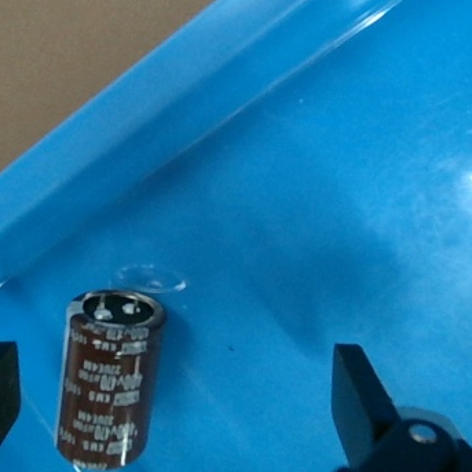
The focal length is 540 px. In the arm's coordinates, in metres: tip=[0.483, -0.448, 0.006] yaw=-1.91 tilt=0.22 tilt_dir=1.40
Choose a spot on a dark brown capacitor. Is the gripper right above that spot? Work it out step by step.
Dark brown capacitor: at (113, 380)
Where the gripper would land: (185, 355)
Gap right in the picture ≈ -0.014 m
Gap up in the picture ≈ 0.004 m
Picture right, in the arm's axes = (cos(yaw), sin(yaw)) = (cos(-1.91), sin(-1.91)) = (-0.333, -0.943)
Picture up, in the arm's axes = (-sin(yaw), cos(yaw)) = (0.943, -0.333)
Move = gap right · picture right + gap up · picture up = -0.014 · (-0.333, -0.943) + 0.004 · (0.943, -0.333) = (0.008, 0.012) m
Target = tip + move = (0.483, -0.448) + (0.008, 0.012) = (0.491, -0.436) m
Length of the move = √(0.008² + 0.012²) = 0.014 m
Lined up (within 0.02 m)? 0.014 < 0.02, so yes
